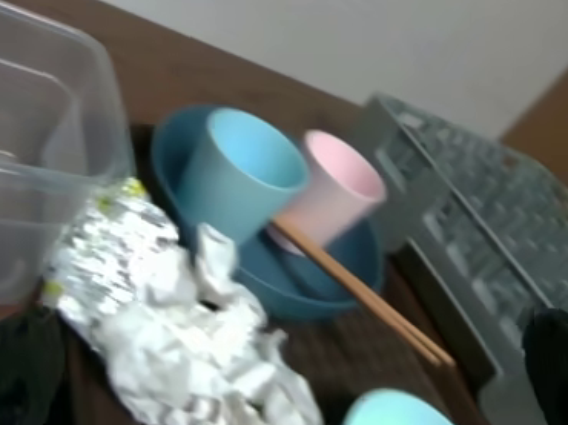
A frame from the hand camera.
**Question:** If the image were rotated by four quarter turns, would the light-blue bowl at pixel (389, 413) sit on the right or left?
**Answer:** Right.

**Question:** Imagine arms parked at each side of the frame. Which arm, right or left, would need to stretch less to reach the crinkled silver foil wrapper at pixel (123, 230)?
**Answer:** Left.

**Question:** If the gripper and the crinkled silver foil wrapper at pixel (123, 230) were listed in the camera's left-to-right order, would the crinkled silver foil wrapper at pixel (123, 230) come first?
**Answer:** Yes.

